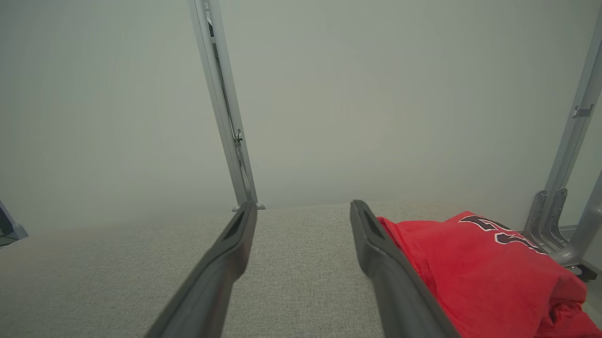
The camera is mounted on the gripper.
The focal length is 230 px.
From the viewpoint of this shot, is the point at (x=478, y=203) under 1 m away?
Yes.
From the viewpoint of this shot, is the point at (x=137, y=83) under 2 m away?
Yes.
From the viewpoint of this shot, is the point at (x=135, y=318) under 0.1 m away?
No.
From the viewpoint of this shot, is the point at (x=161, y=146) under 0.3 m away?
No.
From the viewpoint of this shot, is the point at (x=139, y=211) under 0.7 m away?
No.
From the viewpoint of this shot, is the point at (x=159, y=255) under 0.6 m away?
Yes.
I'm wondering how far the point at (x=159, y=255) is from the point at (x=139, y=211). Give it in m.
0.59
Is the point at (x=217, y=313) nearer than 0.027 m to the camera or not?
No.
